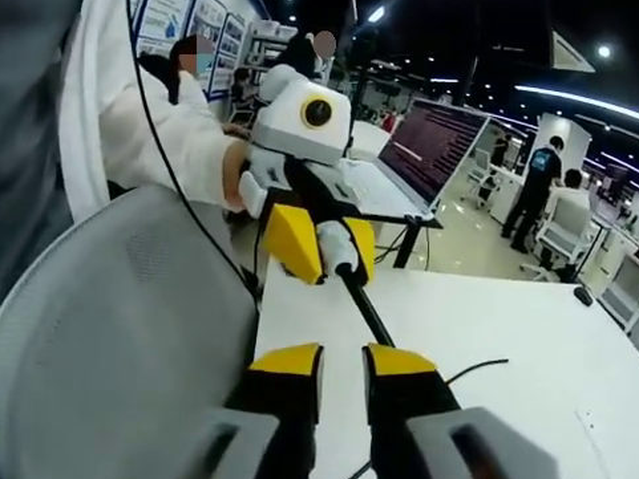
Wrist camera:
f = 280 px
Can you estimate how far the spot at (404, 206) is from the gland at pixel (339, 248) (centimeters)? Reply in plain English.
Straight-line distance, the gland at pixel (339, 248) to the spot at (404, 206): 44.5 cm.
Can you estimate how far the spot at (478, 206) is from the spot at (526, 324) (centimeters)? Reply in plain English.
Straight-line distance, the spot at (526, 324) to the spot at (478, 206): 387.7 cm.
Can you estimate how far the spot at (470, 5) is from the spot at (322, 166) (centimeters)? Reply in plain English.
Straight-line distance, the spot at (322, 166) to the spot at (470, 5): 49.7 cm.
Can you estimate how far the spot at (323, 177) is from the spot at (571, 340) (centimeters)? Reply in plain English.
Straight-line distance, the spot at (571, 340) to the spot at (323, 177): 75.5 cm.
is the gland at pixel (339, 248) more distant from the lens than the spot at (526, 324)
No
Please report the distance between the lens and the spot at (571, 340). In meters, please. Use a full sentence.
The range from the camera to the spot at (571, 340) is 0.463 m.
